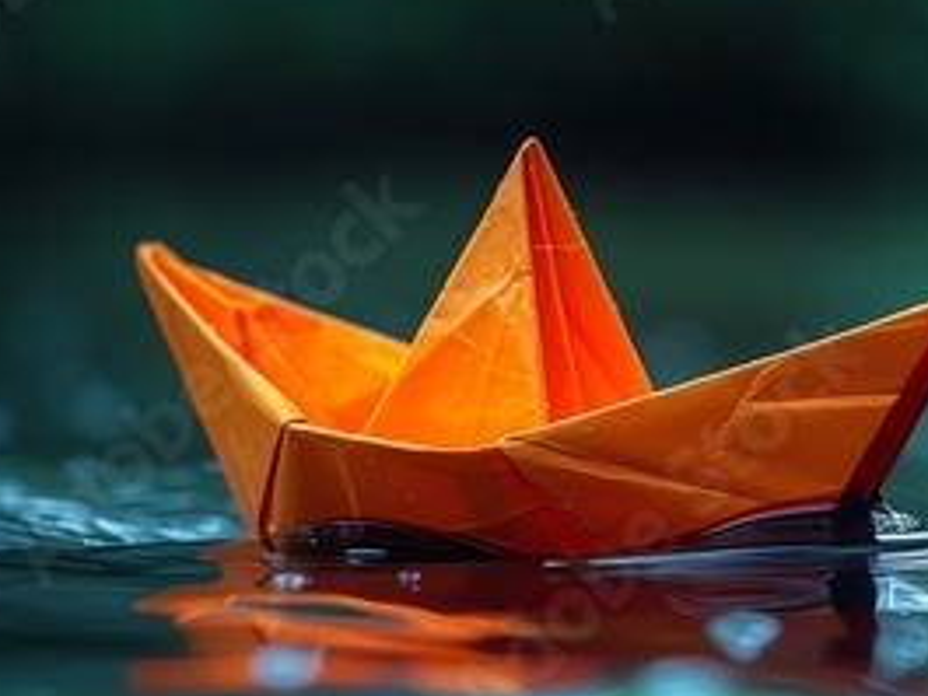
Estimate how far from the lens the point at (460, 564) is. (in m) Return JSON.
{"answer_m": 0.62}
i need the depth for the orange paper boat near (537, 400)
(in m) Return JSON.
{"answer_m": 0.62}
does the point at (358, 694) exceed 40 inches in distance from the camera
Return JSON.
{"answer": false}
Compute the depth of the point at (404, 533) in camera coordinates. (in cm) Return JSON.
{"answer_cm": 62}
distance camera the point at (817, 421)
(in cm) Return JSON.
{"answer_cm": 60}
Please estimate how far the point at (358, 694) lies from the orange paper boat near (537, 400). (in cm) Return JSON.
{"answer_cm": 10}
